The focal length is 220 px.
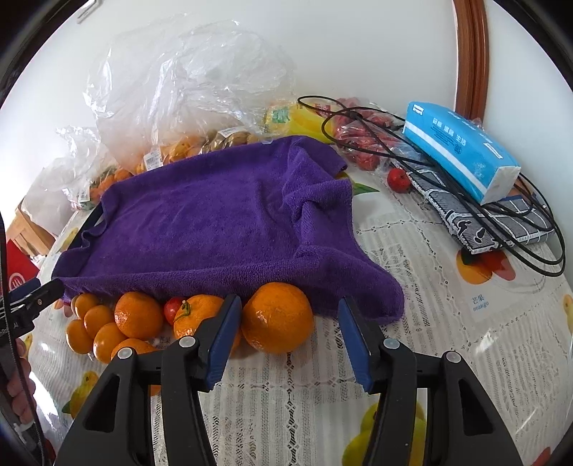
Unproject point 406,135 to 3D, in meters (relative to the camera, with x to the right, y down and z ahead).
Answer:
(0.162, -0.152, 0.250)

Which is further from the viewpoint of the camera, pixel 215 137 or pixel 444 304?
pixel 215 137

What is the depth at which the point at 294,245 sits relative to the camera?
17.7 cm

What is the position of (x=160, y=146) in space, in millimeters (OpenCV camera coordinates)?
(-227, -171, 308)

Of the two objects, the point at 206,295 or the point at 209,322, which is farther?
the point at 206,295

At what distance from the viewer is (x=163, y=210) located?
0.248 metres

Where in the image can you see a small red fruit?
(174,308)

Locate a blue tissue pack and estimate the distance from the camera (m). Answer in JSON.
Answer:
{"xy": [462, 150], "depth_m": 0.168}

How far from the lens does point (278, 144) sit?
0.261 metres

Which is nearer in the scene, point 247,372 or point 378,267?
point 247,372

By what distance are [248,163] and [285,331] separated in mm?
232

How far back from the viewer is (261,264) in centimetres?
12.9

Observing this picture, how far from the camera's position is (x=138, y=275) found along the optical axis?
0.449 feet

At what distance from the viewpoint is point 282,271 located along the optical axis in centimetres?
12.5

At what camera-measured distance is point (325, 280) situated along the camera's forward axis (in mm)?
127

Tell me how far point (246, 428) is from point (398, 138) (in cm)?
34.2

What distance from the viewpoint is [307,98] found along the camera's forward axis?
35.2cm

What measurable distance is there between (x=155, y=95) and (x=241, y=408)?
37.3cm

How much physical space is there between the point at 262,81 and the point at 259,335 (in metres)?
0.280
